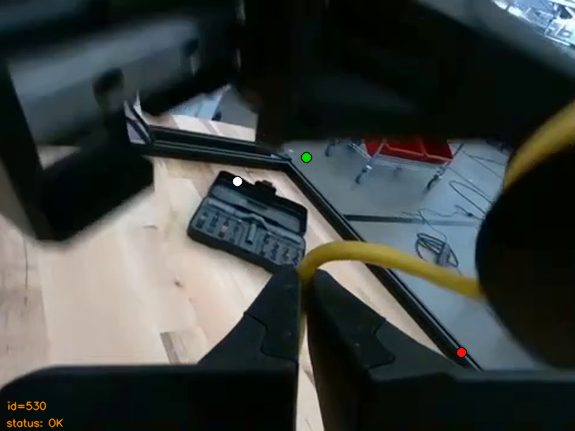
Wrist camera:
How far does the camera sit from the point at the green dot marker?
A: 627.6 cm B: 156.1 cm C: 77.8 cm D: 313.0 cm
D
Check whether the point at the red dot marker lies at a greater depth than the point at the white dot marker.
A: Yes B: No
B
